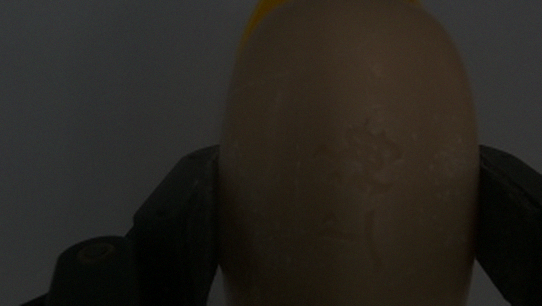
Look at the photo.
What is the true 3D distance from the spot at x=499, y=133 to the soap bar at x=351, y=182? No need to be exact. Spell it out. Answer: Fourteen centimetres
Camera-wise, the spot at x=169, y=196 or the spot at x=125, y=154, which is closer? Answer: The spot at x=169, y=196
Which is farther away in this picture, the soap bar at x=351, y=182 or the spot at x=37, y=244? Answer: The spot at x=37, y=244
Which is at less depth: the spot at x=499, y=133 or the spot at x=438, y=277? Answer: The spot at x=438, y=277
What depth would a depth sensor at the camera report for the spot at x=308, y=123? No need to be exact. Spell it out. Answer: Seven centimetres
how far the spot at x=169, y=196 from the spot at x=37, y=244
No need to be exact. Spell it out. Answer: Fourteen centimetres
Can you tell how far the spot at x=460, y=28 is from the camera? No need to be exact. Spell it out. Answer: Eighteen centimetres
